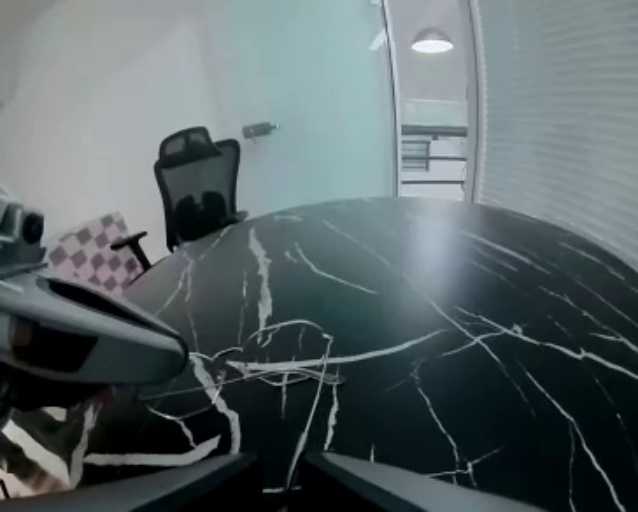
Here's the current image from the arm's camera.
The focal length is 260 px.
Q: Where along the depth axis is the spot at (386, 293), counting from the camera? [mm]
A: 264 mm
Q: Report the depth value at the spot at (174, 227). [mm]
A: 1433 mm
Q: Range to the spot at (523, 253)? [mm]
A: 339 mm
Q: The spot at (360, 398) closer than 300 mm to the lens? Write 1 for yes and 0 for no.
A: 1
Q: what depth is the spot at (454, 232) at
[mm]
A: 424 mm
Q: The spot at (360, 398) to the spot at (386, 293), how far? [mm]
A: 132 mm
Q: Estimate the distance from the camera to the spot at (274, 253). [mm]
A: 397 mm
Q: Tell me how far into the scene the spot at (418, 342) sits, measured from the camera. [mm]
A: 194 mm
